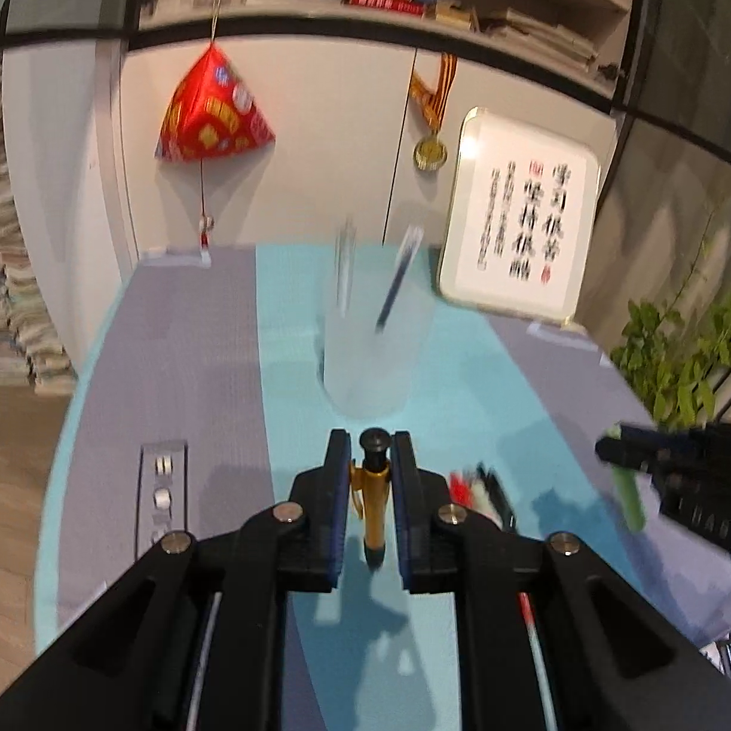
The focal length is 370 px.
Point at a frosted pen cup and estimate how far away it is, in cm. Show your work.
Location: (370, 367)
Edges: (324, 332), (427, 336)
Apparent size = √((427 − 324)² + (336 − 332)²) = 103 px
Actual size ≈ 7.2 cm
Depth = focal length × actual size / apparent size = 370 × 7.2 / 103 = 25.9 cm
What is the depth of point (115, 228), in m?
0.534
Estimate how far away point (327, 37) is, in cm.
44.4
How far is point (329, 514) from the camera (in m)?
0.077
